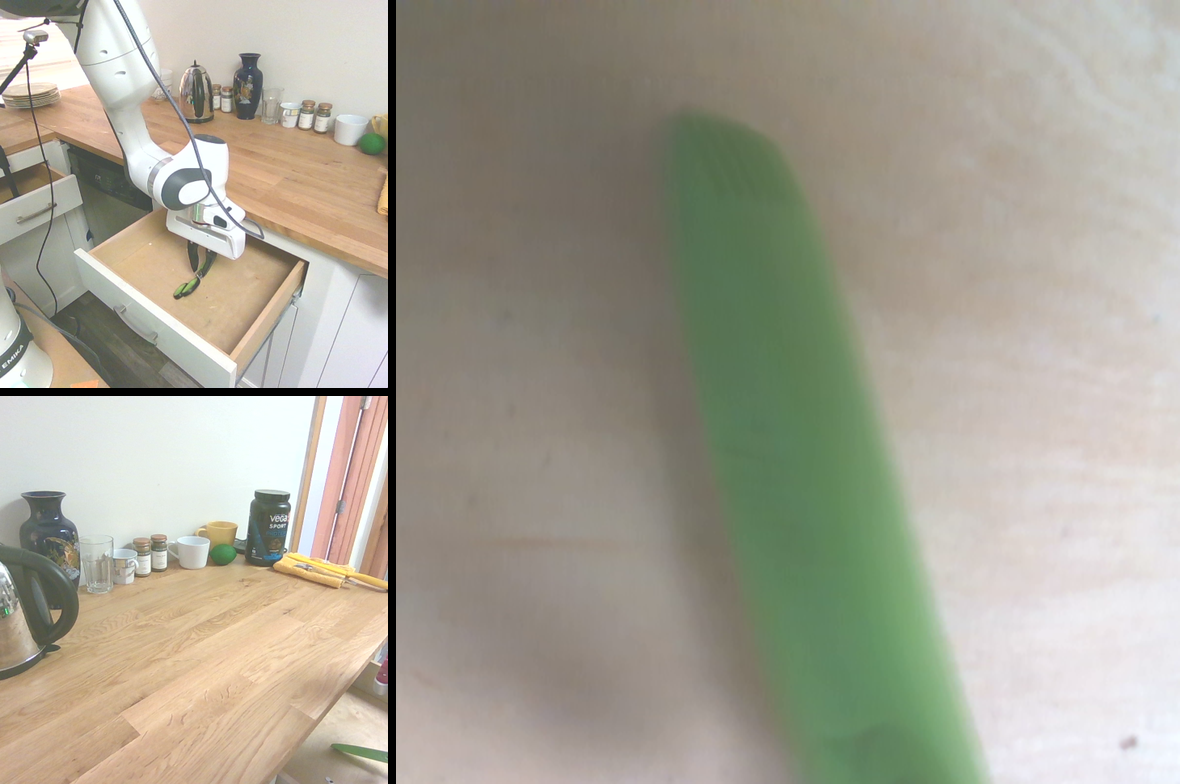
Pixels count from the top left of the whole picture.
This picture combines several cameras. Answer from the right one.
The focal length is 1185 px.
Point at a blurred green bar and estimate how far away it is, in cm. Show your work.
Pixel: (812, 569)
Edge pixels: (740, 563), (905, 513)
Span in pixels = sqrt((905 - 740)**2 + (563 - 513)**2) = 172 px
True span ~ 2.6 cm
Depth = focal length * true span / span in pixels = 1185 * 2.6 / 172 = 17.9 cm
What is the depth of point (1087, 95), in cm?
17.6
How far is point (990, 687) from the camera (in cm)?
18.4
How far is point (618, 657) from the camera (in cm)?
18.3
